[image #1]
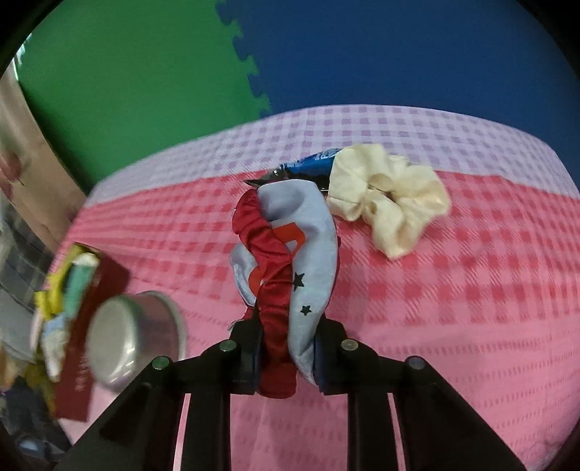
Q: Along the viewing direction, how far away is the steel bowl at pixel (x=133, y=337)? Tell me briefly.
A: Looks like 14cm.
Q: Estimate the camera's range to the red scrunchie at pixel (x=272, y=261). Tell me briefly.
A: It's 10cm away.
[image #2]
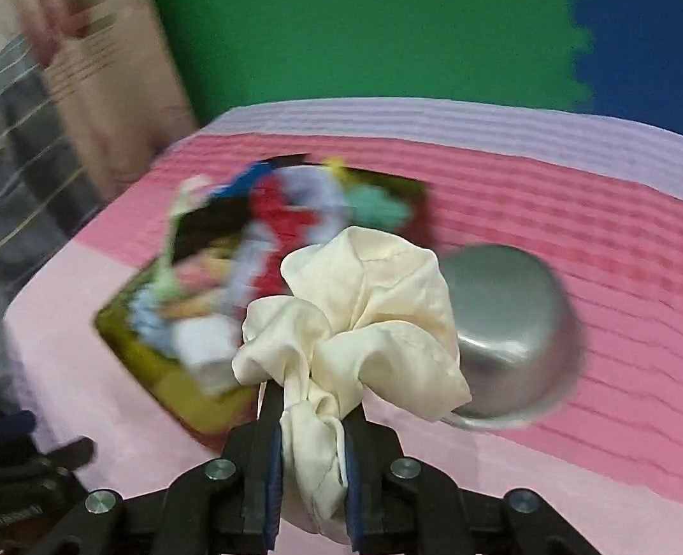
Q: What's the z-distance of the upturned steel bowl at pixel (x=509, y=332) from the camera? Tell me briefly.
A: 19cm, roughly.
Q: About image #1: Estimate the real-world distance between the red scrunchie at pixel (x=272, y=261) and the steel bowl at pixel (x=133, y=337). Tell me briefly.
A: Looks like 14cm.
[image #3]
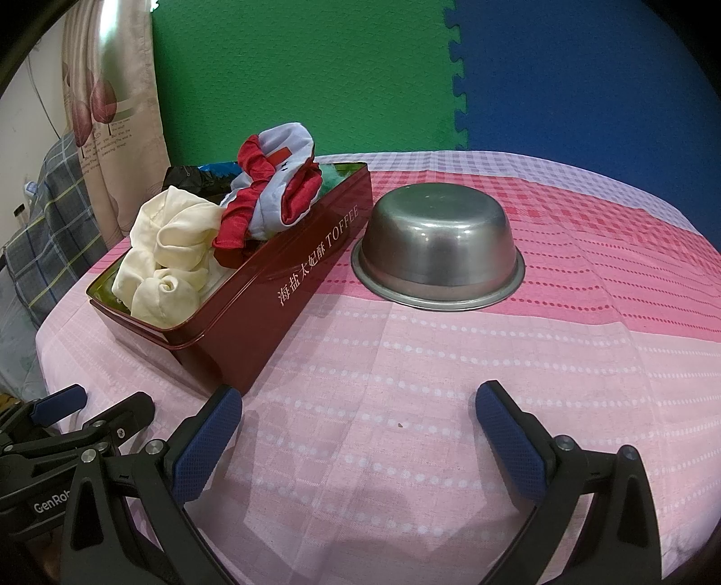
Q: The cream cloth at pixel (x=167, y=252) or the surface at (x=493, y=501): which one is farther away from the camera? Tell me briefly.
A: That would be the cream cloth at pixel (x=167, y=252).
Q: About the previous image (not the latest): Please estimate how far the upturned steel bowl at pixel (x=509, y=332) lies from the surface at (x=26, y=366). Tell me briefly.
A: Best guess: 47cm.
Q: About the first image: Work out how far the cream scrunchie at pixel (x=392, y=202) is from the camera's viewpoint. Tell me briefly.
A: That's 14cm.
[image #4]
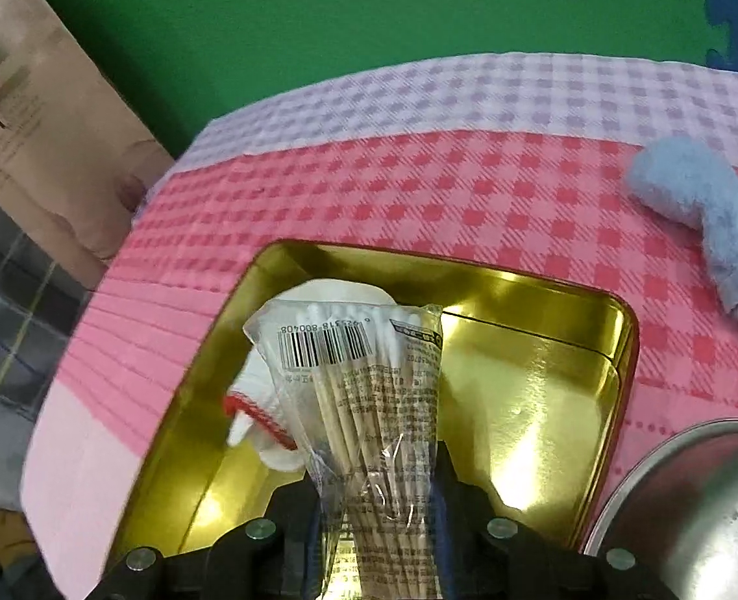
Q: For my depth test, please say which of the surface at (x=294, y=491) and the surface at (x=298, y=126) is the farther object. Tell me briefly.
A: The surface at (x=298, y=126), by depth.
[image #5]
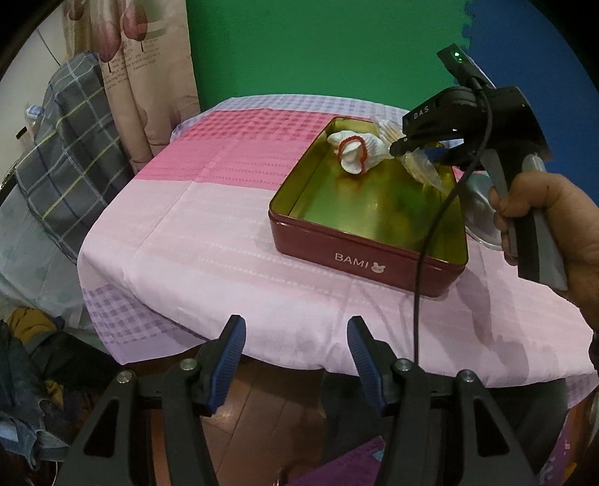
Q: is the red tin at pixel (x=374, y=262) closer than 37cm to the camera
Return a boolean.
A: True
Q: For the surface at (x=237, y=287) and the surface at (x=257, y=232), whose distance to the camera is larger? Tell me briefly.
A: The surface at (x=257, y=232), it's more distant.
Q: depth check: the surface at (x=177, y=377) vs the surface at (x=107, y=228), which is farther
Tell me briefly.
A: I think the surface at (x=107, y=228).
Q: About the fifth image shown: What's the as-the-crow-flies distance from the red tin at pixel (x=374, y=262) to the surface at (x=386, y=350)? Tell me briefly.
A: 10cm
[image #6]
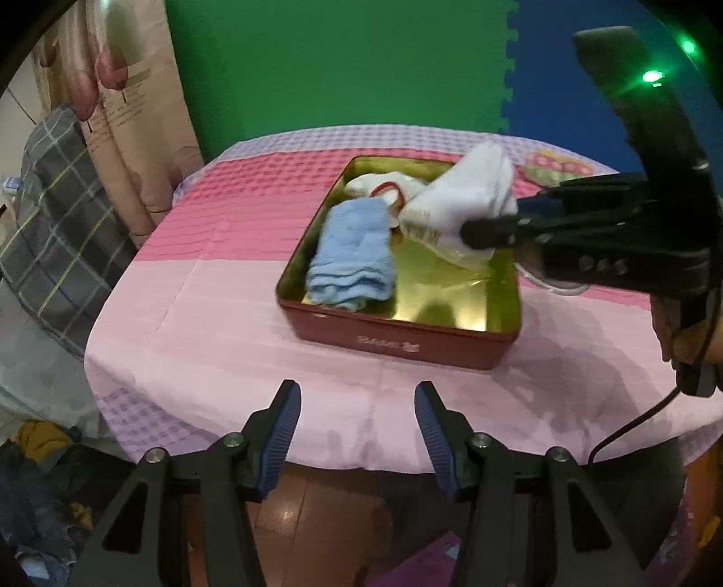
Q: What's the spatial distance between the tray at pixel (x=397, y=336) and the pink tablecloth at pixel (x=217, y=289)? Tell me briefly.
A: Around 20cm.
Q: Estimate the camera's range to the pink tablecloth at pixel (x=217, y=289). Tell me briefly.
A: Depth: 27cm.
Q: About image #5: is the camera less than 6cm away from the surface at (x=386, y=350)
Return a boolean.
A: False
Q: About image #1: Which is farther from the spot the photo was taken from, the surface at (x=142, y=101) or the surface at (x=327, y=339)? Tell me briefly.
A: That would be the surface at (x=142, y=101).
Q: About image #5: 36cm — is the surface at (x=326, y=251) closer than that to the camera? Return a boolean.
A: True
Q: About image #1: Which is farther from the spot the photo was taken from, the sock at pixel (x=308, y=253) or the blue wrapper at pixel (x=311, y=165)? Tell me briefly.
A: Probably the blue wrapper.
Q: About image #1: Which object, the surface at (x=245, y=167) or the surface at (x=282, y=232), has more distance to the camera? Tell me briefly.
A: The farther one is the surface at (x=245, y=167).
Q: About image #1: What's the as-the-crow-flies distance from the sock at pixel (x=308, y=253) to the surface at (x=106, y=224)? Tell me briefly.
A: About 47cm, straight-line.
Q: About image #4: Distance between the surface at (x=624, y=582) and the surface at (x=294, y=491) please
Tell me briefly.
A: ~8cm
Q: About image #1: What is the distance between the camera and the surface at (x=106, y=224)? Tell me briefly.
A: 35cm or so.
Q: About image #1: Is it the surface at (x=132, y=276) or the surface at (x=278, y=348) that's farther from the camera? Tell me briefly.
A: The surface at (x=132, y=276), it's more distant.
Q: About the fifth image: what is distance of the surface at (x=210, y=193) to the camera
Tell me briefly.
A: Depth: 28cm.
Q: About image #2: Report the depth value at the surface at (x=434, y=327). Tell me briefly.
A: Somewhere near 12cm.
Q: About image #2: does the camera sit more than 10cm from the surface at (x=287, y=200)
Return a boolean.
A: True
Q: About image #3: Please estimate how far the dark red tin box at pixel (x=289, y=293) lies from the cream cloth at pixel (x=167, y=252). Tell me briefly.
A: The distance is about 8cm.
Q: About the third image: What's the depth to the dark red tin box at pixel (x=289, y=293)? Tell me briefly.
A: I'd say 16cm.
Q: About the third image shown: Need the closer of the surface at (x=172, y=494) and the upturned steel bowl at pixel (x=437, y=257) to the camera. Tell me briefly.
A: The closer one is the surface at (x=172, y=494).
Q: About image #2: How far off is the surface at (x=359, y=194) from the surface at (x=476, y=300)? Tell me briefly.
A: Straight line: 12cm.
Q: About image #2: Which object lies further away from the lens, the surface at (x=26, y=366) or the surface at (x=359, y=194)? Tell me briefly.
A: The surface at (x=26, y=366) is the more distant one.
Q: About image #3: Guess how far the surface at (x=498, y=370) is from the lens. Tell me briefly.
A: I'd estimate 12cm.
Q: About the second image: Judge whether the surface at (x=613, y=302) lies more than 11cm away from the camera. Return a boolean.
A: True
